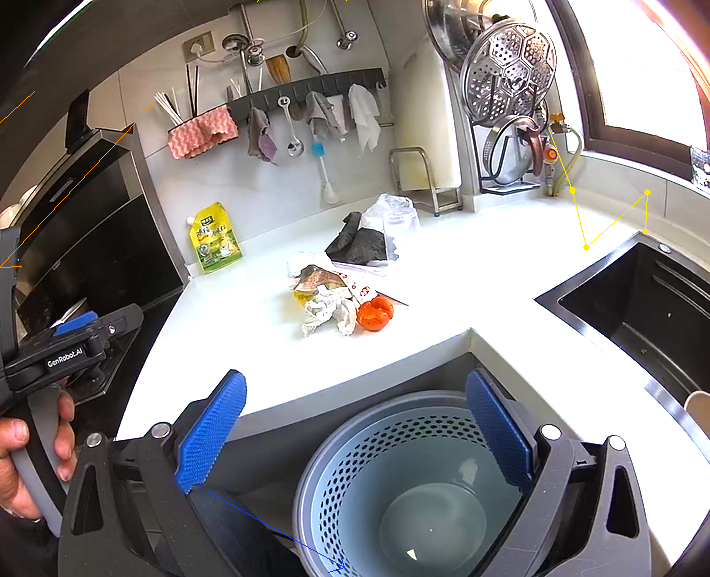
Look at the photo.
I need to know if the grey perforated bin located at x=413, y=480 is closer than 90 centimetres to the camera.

yes

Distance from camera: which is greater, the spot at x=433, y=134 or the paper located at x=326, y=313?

the spot at x=433, y=134

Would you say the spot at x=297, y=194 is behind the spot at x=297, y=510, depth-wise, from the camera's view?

yes

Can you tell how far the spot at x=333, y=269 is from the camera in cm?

37.7 centimetres

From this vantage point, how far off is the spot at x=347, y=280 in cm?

33.6 centimetres

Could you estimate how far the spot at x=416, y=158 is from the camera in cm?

58.4 centimetres

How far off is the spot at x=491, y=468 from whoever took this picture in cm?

28.7 centimetres

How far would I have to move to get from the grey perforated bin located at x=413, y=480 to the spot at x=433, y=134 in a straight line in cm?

67.6 centimetres

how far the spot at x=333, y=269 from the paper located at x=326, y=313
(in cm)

8.8 centimetres

